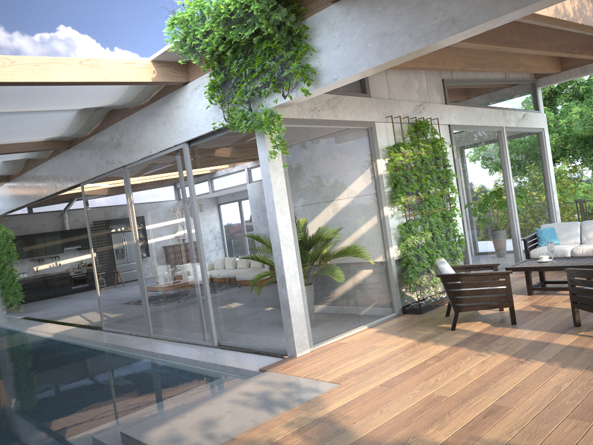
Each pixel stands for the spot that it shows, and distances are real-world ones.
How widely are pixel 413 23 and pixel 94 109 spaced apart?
18.6ft

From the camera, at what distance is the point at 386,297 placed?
22.6 ft

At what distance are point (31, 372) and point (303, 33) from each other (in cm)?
587

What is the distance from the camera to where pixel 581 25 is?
6.38 m

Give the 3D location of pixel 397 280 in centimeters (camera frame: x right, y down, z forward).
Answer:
(138, 80, 702)

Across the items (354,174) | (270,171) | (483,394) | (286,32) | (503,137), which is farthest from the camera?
(503,137)

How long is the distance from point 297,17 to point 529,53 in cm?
440

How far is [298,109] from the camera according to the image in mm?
5993

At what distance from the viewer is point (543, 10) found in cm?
549

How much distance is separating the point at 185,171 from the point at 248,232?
4.58 feet

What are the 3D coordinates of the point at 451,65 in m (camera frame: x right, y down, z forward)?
(2.29, -2.31, 7.56)

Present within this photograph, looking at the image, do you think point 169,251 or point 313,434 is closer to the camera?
point 313,434

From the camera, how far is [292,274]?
5689mm

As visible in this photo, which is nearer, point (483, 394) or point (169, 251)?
point (483, 394)

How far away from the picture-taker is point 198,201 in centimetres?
684

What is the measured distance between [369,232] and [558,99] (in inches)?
580

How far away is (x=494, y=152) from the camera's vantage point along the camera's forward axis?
31.1 ft

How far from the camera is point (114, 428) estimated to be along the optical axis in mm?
4511

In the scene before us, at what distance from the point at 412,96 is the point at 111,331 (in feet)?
21.3

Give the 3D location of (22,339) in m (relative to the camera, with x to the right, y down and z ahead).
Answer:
(-5.41, 2.31, 10.13)

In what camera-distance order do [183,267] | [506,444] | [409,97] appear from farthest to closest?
[409,97], [183,267], [506,444]

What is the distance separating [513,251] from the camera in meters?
9.63

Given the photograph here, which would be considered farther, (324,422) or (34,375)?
(34,375)
